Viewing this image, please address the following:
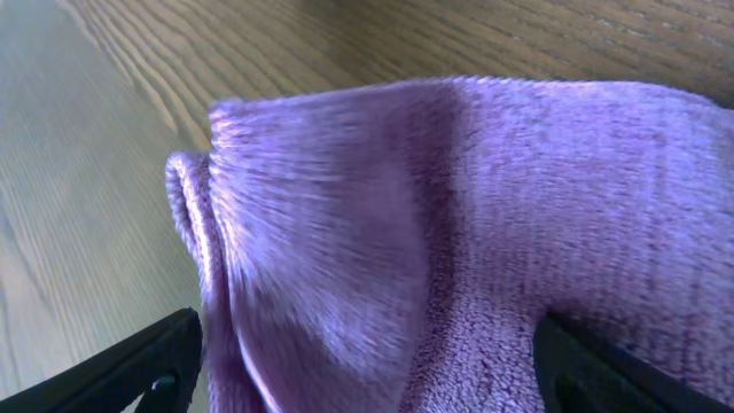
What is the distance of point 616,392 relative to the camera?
6.4 cm

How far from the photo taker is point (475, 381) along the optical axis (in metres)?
0.109

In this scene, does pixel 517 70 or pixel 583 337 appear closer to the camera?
pixel 583 337

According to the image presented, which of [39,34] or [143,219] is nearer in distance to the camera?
[143,219]

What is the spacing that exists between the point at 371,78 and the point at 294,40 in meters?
0.060

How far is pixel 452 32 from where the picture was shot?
0.162 metres

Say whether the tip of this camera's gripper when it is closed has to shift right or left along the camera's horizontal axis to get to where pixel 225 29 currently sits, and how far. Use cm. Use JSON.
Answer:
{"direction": "left", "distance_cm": 8.9}

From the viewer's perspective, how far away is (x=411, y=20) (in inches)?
6.84

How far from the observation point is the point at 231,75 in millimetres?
229

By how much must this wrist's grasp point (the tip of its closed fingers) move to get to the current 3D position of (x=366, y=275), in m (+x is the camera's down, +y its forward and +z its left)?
(-0.012, 0.025, -0.001)

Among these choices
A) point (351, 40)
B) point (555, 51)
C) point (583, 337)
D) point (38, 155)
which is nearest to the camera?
point (583, 337)

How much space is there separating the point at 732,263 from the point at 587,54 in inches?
3.37

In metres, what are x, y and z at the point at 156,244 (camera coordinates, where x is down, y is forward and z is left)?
(0.026, 0.238, 0.133)

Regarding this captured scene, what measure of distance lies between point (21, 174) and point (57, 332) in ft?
0.580

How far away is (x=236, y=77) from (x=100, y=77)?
6.66 inches

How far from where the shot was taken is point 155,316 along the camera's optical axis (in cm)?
22.8

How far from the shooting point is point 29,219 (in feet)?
1.089

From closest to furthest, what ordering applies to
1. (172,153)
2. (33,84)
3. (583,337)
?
1. (583,337)
2. (172,153)
3. (33,84)

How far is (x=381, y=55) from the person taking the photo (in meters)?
0.178

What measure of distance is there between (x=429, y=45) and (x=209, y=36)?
6.30 inches

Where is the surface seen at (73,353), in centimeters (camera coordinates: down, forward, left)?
(10.7, 26.4, 20.7)

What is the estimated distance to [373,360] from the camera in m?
0.118

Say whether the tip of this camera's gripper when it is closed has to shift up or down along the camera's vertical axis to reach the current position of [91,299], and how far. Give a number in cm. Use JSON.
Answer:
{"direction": "down", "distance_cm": 3.3}

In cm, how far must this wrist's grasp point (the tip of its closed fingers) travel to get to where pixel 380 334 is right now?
2.5

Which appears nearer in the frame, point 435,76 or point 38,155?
point 435,76

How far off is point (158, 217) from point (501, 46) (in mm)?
223

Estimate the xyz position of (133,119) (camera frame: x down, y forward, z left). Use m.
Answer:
(-0.063, 0.275, 0.172)
